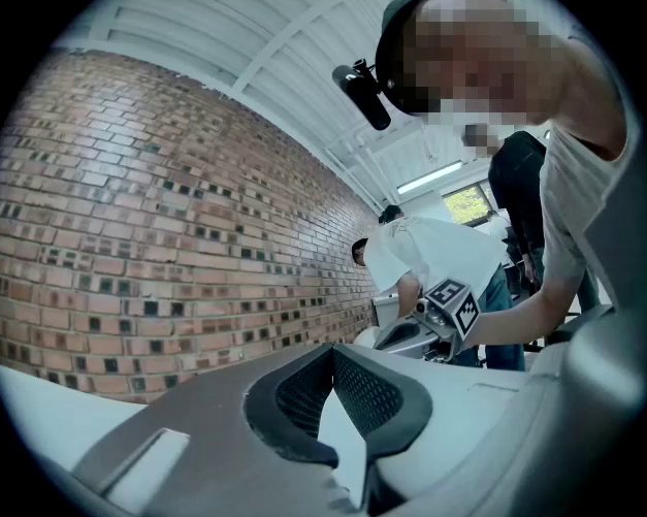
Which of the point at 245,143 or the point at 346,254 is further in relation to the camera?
the point at 346,254

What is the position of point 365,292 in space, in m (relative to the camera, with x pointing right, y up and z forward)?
(0.458, -0.370, 1.630)

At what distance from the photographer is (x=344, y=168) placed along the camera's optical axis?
216.3 centimetres

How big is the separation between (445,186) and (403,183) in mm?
1000

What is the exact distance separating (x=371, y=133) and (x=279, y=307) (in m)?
2.525

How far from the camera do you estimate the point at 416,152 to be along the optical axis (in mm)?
2162

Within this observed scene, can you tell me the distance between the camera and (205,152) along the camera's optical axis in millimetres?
635

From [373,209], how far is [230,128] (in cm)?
280.6

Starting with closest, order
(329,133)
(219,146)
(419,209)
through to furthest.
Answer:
(219,146)
(329,133)
(419,209)

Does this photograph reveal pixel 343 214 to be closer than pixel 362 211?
Yes

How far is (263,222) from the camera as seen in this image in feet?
2.769

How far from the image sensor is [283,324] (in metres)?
0.744

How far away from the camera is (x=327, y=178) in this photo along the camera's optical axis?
1783 millimetres

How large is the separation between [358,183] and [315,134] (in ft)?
3.575

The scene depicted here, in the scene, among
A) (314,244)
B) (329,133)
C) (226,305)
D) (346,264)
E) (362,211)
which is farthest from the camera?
(362,211)

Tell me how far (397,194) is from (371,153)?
1.307m

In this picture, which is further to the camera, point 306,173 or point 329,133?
point 329,133

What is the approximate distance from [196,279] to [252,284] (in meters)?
0.246

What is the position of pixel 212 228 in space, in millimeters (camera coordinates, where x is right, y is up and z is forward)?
(-494, 134, 600)

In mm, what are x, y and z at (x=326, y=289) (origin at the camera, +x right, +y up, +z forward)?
(23, -226, 1116)

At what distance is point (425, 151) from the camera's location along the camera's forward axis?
6.964ft

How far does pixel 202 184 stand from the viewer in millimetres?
600

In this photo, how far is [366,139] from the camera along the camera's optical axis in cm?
195.6
